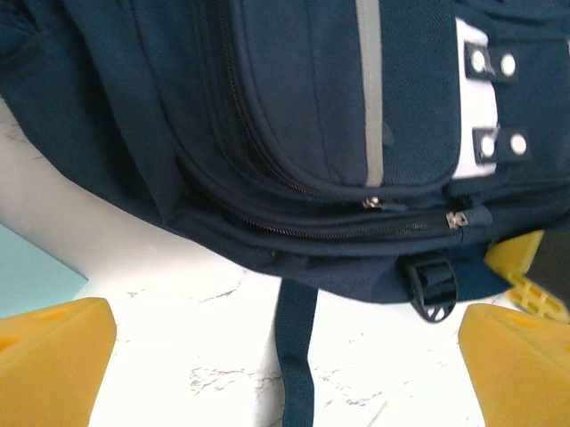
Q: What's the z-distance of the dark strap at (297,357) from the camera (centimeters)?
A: 18.0 cm
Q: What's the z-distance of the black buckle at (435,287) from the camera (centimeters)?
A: 18.8 cm
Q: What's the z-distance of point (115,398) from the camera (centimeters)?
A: 13.7 cm
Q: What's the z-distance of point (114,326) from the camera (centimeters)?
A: 9.8 cm
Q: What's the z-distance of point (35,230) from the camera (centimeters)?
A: 12.8 cm
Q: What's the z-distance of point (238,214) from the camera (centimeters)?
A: 14.0 cm
